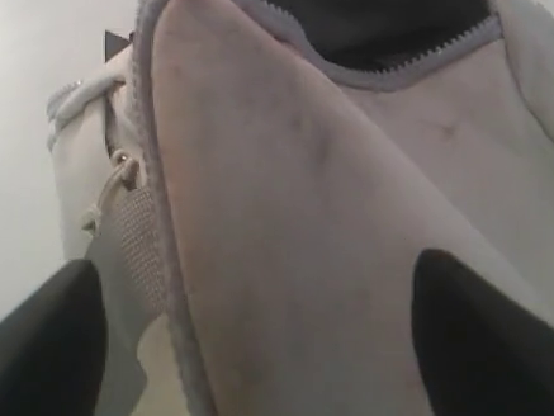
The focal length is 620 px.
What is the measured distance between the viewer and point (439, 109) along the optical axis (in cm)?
26.7

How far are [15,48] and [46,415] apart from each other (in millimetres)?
390

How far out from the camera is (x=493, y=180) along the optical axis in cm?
25.5

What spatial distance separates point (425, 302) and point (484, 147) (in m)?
0.164

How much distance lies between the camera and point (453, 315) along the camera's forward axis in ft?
0.324

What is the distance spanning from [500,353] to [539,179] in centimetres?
19.0

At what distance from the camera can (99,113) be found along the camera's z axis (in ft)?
0.813

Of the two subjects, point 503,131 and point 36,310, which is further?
point 503,131

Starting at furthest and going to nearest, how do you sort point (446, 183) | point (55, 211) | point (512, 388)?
point (55, 211) → point (446, 183) → point (512, 388)

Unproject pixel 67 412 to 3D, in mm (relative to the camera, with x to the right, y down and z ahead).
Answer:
(-31, 31, 96)

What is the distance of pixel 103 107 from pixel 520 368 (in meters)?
0.204

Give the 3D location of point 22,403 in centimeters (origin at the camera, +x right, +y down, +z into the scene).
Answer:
(-3.2, 2.4, 7.9)

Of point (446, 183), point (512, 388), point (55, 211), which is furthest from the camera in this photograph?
point (55, 211)

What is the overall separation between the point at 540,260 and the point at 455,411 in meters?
0.161

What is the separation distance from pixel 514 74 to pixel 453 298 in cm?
19.9

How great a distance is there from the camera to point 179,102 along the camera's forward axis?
0.525ft

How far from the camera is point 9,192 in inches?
13.86

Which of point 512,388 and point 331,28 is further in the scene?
point 331,28

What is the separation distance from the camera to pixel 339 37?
0.899 feet

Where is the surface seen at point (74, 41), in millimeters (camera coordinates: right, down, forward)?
(-143, -118, 428)

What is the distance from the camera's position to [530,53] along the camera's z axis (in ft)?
0.890

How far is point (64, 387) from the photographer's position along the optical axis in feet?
0.310

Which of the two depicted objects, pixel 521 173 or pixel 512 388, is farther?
pixel 521 173
